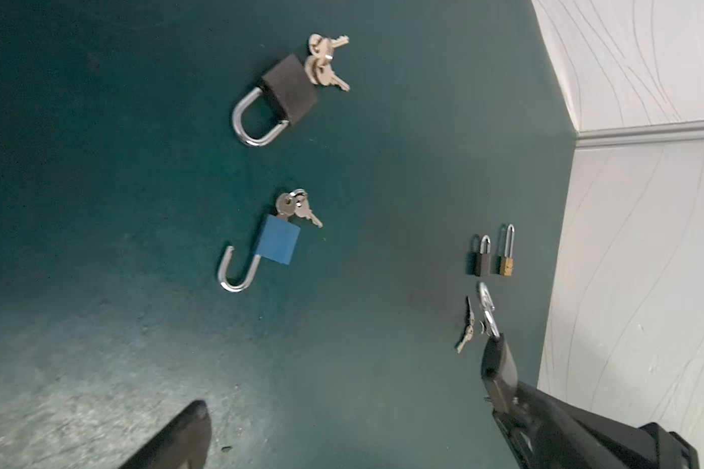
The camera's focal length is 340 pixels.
Tearing strips off a print of this image starting at its top, which of the blue padlock located at (278, 238) or the closed dark padlock located at (290, 89) is torn away first?
The closed dark padlock
Once the picture is rotated 180 degrees, which would have the larger top-origin y pixel value, the closed dark padlock located at (290, 89) or the blue padlock located at (278, 238)?
The closed dark padlock
